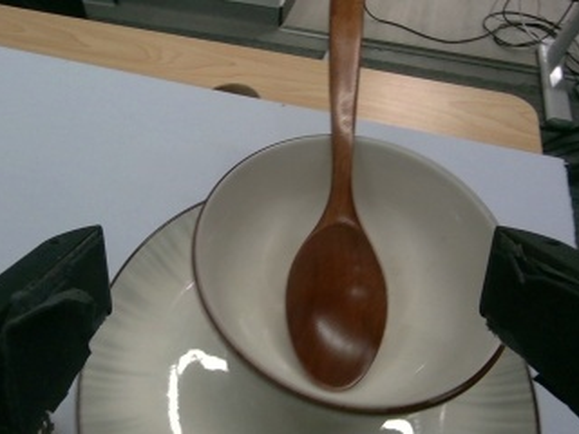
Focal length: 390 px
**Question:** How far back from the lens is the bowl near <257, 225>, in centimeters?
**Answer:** 18.0 cm.

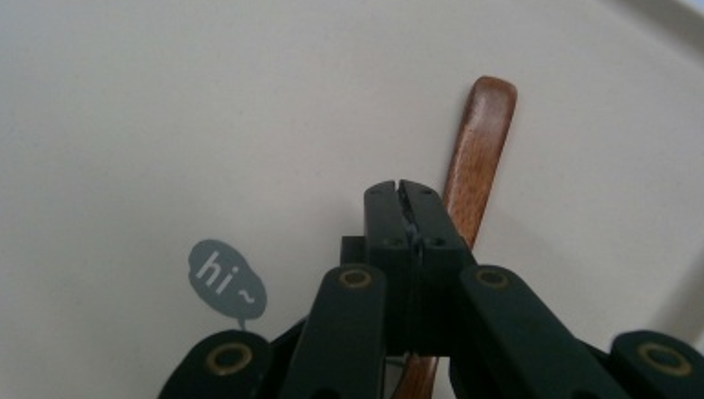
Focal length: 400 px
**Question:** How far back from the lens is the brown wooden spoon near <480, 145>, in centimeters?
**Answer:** 13.6 cm.

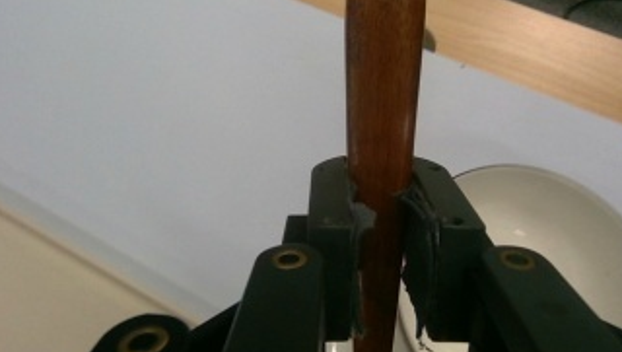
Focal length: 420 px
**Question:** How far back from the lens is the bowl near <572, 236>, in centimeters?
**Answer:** 20.3 cm.

